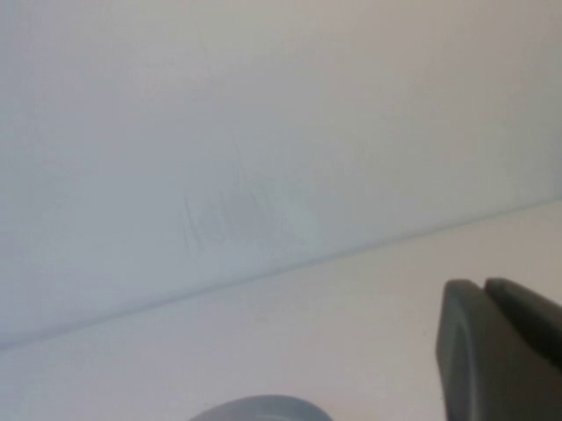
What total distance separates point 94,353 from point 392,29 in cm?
55.3

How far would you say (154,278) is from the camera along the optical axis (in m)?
0.747

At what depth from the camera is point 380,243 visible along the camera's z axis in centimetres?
77.4

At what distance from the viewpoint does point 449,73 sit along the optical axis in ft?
2.312

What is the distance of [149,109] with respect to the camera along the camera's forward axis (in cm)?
65.9

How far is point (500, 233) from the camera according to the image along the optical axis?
747 mm

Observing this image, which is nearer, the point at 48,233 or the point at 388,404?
the point at 388,404

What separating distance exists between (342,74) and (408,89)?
0.311ft

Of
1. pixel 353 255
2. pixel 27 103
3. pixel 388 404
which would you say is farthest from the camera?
pixel 353 255

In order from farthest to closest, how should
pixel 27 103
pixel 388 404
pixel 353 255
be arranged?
pixel 353 255 > pixel 27 103 > pixel 388 404

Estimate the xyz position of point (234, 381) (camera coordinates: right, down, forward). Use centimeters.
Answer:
(-4.1, 17.0, 54.5)

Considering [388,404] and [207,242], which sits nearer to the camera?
[388,404]

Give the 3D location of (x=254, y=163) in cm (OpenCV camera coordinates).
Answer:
(-2.6, -7.1, 70.8)

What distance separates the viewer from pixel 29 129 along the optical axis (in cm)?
64.7

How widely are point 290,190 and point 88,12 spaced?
0.331 meters

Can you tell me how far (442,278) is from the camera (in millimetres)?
660

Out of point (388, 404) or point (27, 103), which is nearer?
point (388, 404)

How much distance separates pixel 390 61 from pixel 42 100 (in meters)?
0.434

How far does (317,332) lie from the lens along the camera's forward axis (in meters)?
0.600

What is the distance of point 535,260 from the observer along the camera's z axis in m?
0.650

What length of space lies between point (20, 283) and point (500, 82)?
27.70 inches

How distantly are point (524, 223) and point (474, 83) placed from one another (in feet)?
0.699

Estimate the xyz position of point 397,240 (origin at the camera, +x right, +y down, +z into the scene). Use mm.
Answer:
(182, 36, 779)
